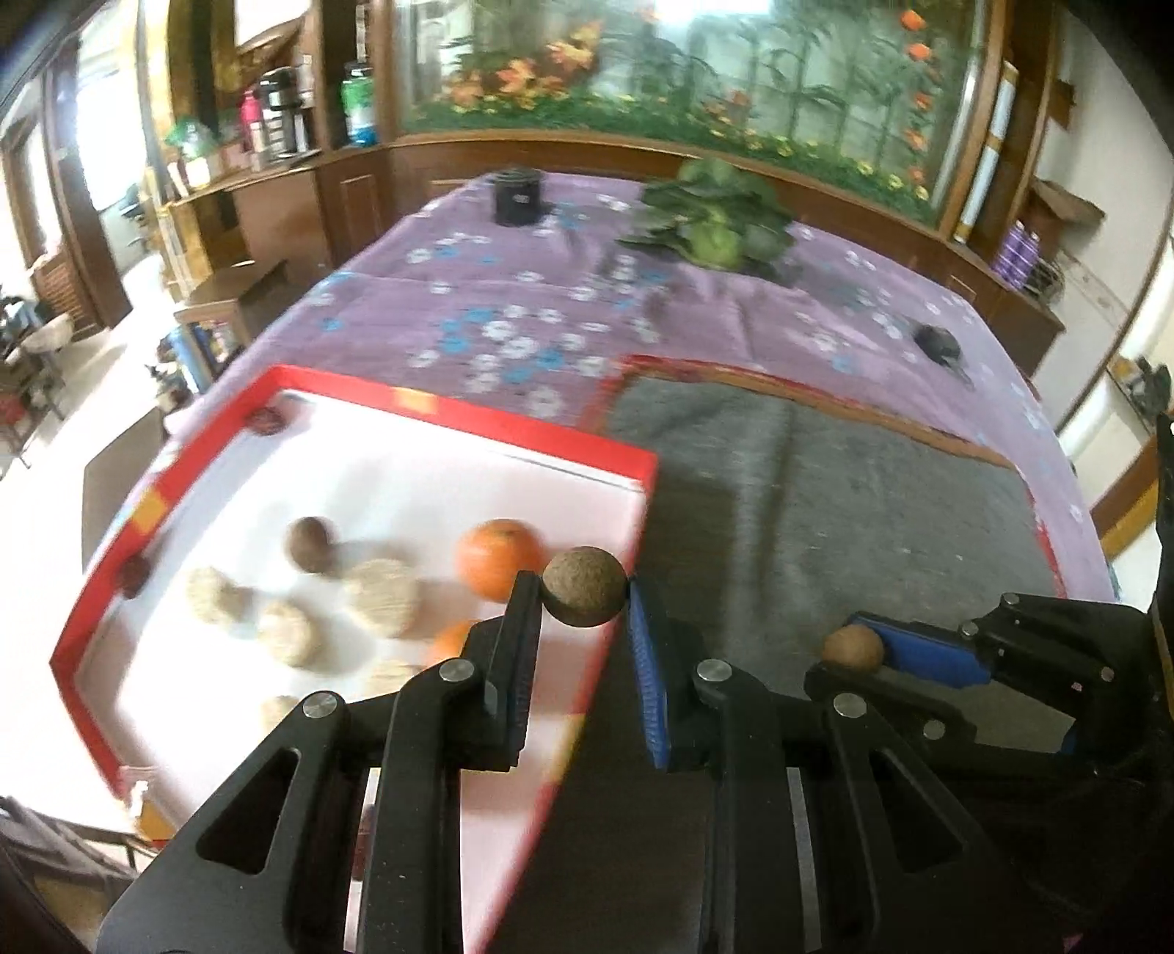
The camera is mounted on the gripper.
1. If you could just squeeze the small round brown fruit located at (585, 596) through an opening, would the black jar located at (519, 195) make it through that same opening?
1) yes
2) no
2
2. When adding a border on one side to centre the dark brown fruit located at (310, 541), which side is left without a border, left or right?
1) right
2) left
1
3. In a left-right mirrored copy of the photo, which side of the green leafy plant located at (712, 217) is the dark brown fruit located at (310, 541) on, right or left?
1) left
2) right
2
4. If you slide a card upward over the picture from the bottom, which of the dark brown fruit located at (310, 541) or the black jar located at (519, 195) disappears sooner?
1) the black jar
2) the dark brown fruit
2
5. If I'm setting the small round brown fruit located at (585, 596) down, will it need more room than the black jar located at (519, 195)?
1) yes
2) no
2
6. Would the dark brown fruit located at (310, 541) need a longer hook than the green leafy plant located at (712, 217) to pull it in to the camera?
1) no
2) yes
1
